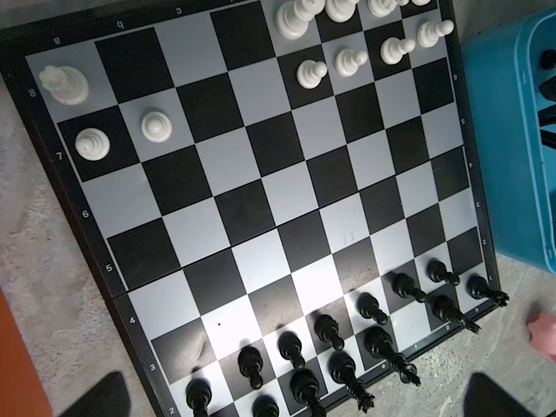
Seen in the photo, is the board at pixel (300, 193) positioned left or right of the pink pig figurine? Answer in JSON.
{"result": "left"}

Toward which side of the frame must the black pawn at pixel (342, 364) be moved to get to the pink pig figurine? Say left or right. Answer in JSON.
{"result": "right"}

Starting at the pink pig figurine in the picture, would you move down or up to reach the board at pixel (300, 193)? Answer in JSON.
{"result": "up"}

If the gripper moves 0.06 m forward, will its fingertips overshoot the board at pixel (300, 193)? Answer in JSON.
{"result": false}

